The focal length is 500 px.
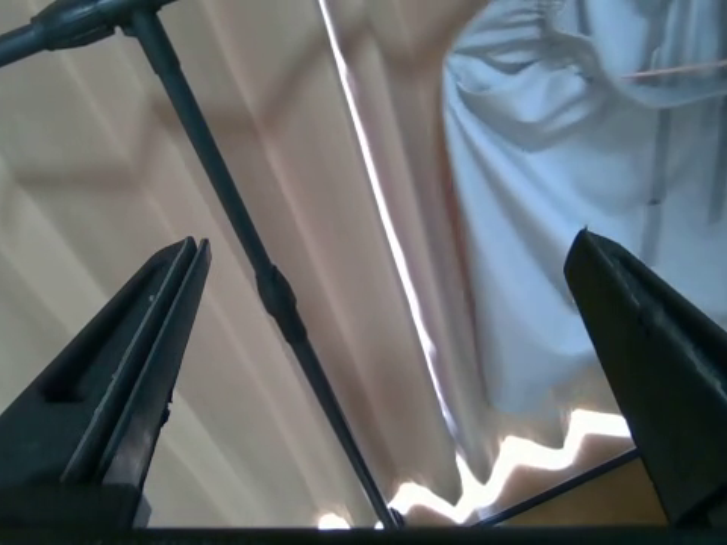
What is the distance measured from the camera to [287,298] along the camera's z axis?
1.854ft

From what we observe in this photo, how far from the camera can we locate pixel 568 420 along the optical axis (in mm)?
1117

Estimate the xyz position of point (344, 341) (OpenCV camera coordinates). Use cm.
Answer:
(-3.3, 11.2, 81.1)

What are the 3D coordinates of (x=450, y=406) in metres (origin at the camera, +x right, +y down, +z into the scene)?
(0.166, 0.258, 0.960)

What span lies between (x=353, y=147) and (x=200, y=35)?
0.688 feet

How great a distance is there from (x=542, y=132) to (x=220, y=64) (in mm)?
377

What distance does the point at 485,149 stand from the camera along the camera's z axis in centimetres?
62.3

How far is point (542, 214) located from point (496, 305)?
192 millimetres

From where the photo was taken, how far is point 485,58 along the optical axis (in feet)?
1.85

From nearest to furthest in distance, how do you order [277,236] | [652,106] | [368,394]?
[652,106]
[277,236]
[368,394]

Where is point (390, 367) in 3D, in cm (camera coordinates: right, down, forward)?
(4.5, 16.8, 88.3)

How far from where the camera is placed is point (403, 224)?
70.2cm

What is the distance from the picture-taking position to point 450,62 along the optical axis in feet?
2.00

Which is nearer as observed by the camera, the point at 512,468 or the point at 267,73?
the point at 267,73

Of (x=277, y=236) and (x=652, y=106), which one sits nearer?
(x=652, y=106)

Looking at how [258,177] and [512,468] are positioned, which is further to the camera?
[512,468]

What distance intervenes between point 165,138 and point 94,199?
0.11 metres

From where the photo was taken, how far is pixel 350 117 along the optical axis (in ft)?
1.93

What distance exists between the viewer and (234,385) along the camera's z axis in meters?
0.80

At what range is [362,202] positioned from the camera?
66.7cm

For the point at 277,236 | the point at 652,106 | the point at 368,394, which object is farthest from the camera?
the point at 368,394

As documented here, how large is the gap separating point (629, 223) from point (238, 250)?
0.49 metres

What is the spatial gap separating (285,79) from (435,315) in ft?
1.42
